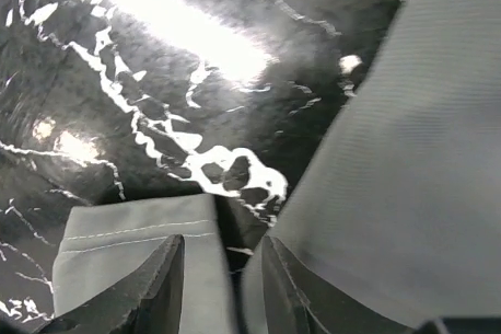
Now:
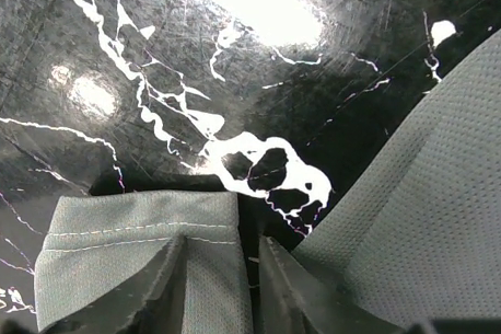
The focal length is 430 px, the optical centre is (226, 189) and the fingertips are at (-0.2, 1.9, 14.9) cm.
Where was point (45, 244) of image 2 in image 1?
[60, 247]
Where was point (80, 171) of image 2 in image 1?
[88, 188]
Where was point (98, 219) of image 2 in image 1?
[103, 224]
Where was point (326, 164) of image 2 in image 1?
[280, 165]
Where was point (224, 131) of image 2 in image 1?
[201, 147]
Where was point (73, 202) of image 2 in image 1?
[83, 210]
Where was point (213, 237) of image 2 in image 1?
[198, 232]
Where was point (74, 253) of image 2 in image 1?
[84, 253]
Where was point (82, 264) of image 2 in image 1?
[91, 263]
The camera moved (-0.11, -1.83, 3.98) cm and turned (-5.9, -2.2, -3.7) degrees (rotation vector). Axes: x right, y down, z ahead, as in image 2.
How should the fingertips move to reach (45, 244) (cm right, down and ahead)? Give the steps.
Same point in image 1: (60, 247)
Lens distortion: small
Without the rotation = (60, 247) rotated by (5.9, 2.2, 3.7) degrees = (78, 192)
Parallax in y = 192 - 244 = -52 px
Pixels from centre = 192 - 189 = 3 px
Depth = (focal length · move down - pixels from centre · move ahead) / parallax = (430 · (-1.83) - 3 · 3.98) / (-52) = (-786.9 - 11.94) / (-52) = -798.84 / (-52) = 15.4 cm
Right of the camera = (x - centre x) · depth / focal length = (45 - 226) · 15.4 / 430 = -6.5 cm
Down from the camera = (y - centre y) · depth / focal length = (244 - 189) · 15.4 / 430 = 2.0 cm
From the fingertips = (right, down, depth) - fingertips = (-6.5, 2.0, 15.4) - (-0.2, 1.9, 14.9) = (-6.3, 0.1, 0.5) cm
Between the fingers? no
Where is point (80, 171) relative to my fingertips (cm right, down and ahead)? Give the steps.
Same point in image 1: (88, 188)
Lens distortion: small
Without the rotation = (88, 188) rotated by (5.9, 2.2, 3.7) degrees = (107, 135)
Parallax in y = 135 - 171 = -36 px
Pixels from centre = 135 - 189 = -54 px
Depth = (focal length · move down - pixels from centre · move ahead) / parallax = (430 · (-1.83) - (-54) · 3.98) / (-36) = (-786.9 - (-214.92)) / (-36) = -571.98 / (-36) = 15.9 cm
Right of the camera = (x - centre x) · depth / focal length = (80 - 226) · 15.9 / 430 = -5.4 cm
Down from the camera = (y - centre y) · depth / focal length = (171 - 189) · 15.9 / 430 = -0.7 cm
From the fingertips = (right, down, depth) - fingertips = (-5.4, -0.7, 15.9) - (-0.2, 1.9, 14.9) = (-5.2, -2.6, 1.0) cm
Between the fingers? no
